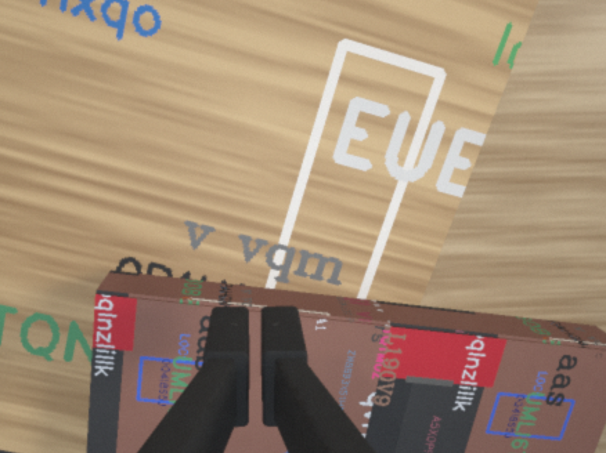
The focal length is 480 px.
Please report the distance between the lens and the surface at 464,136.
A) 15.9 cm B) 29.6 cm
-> A
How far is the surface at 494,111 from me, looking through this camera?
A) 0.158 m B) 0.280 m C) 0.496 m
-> A
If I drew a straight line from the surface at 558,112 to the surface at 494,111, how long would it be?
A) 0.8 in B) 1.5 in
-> A
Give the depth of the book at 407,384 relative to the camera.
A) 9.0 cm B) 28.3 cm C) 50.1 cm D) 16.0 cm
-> D
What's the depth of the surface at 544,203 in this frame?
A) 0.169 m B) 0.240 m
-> A
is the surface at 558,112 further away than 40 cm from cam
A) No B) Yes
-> A
